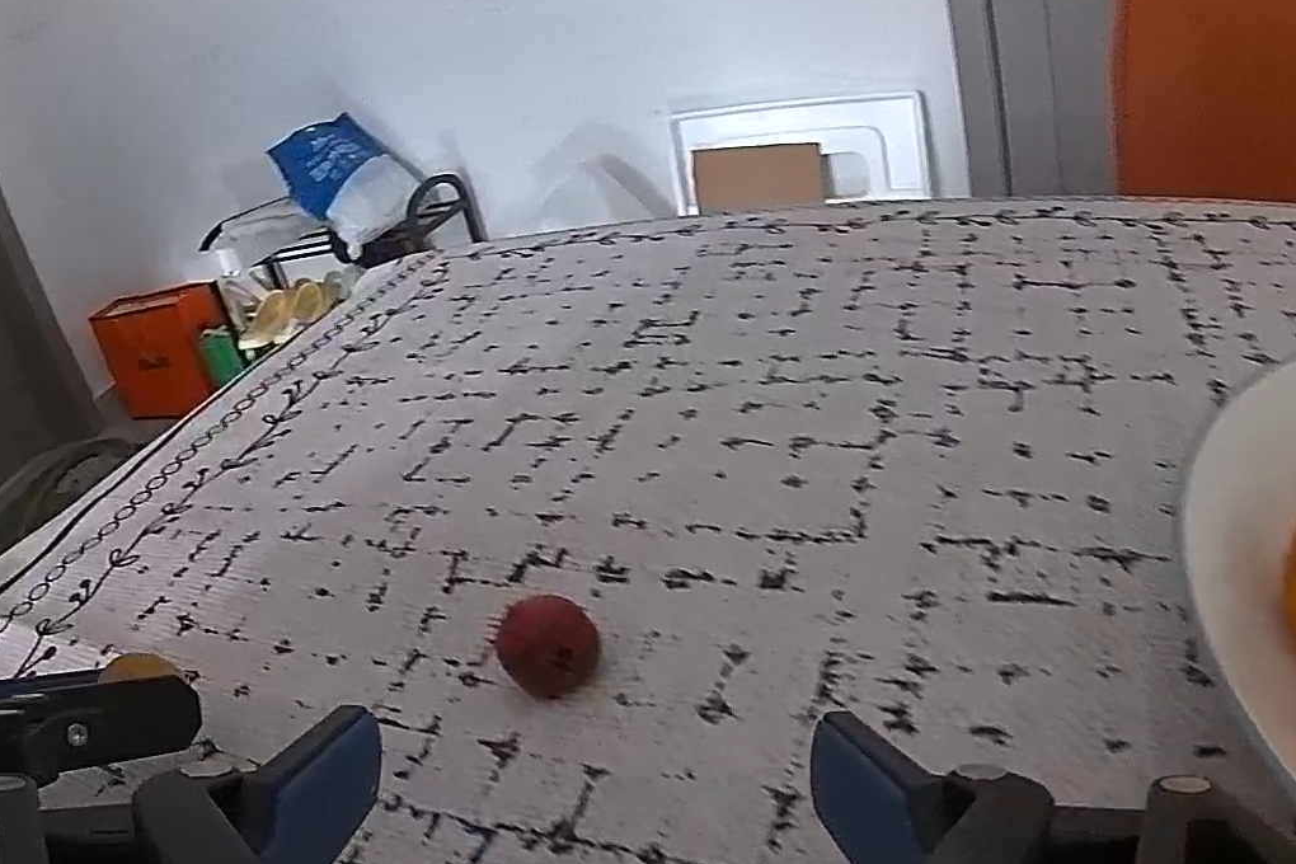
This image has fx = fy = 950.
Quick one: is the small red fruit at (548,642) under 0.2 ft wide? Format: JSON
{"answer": true}
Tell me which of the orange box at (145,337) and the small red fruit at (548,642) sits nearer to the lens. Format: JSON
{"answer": "small red fruit"}
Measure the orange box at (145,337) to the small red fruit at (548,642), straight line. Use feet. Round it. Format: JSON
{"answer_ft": 8}
